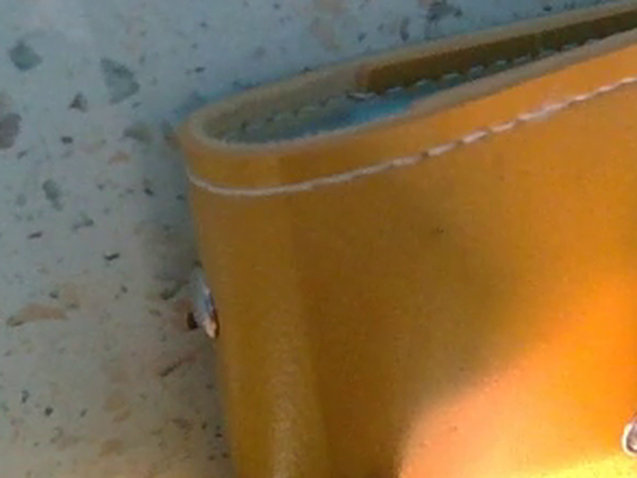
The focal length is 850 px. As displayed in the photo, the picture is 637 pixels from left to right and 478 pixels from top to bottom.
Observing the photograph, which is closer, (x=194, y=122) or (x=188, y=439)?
(x=194, y=122)

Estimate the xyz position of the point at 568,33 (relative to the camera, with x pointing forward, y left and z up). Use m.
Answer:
(0.085, -0.025, 0.020)

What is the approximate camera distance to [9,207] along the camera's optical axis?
0.07 meters

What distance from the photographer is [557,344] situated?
0.284 feet

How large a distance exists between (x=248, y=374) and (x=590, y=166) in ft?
0.12

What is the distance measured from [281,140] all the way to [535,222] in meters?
0.03

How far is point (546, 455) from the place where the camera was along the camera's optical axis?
9.5 cm

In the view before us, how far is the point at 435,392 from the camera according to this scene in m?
0.08

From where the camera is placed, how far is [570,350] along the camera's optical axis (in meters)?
0.09

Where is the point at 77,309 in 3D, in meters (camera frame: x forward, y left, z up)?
(0.075, 0.022, -0.006)

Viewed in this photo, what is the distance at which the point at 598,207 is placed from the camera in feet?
0.26

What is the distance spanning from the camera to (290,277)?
0.07m

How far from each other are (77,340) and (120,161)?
0.69 inches

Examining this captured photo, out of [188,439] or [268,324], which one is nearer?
[268,324]

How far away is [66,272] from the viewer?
73 millimetres

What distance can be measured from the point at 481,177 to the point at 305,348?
0.02 metres

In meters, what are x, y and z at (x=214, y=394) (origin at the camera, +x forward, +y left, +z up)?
(0.088, 0.011, -0.016)

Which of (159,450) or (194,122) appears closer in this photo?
(194,122)

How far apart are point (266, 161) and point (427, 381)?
0.098ft

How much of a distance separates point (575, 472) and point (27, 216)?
0.07 metres

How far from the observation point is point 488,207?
0.238 feet
